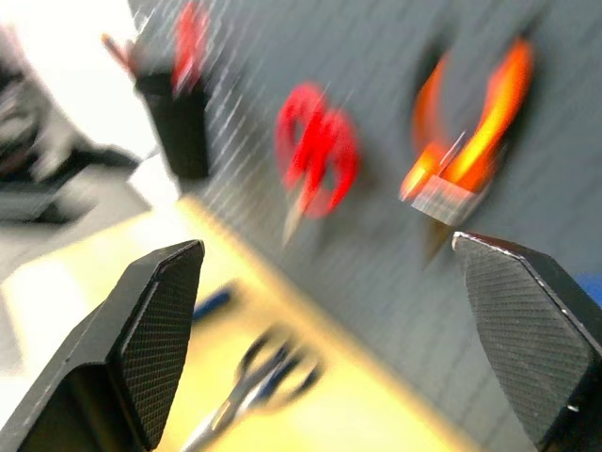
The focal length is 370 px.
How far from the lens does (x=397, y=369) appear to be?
0.387m

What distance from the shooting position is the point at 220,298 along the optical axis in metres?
0.494

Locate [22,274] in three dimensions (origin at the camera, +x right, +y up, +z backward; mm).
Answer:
(-417, -77, -559)

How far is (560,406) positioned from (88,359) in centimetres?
8.1

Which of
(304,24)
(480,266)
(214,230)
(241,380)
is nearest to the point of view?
(480,266)

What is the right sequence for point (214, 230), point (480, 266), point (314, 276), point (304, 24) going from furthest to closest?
point (214, 230) > point (314, 276) > point (304, 24) > point (480, 266)

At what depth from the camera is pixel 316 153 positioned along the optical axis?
1.000 feet

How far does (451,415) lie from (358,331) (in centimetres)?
12.4

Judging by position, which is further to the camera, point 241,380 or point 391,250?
point 241,380

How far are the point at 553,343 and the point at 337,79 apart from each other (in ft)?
0.833

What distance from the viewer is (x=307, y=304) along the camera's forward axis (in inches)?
18.57

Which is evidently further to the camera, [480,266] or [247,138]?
[247,138]

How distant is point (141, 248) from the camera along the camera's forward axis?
23.06 inches

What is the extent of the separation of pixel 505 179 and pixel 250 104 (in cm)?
26.5

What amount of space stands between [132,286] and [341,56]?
0.251m

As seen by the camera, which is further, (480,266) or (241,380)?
(241,380)

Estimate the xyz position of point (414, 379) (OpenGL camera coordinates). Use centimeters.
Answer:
(12.1, -15.7, -37.1)

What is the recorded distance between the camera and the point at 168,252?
0.084 meters

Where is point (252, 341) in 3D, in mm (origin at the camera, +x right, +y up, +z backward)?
(-51, -140, -442)

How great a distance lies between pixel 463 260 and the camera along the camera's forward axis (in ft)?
0.328

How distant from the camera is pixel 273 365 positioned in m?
0.413

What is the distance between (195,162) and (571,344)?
0.381 metres

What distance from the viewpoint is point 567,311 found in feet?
0.208
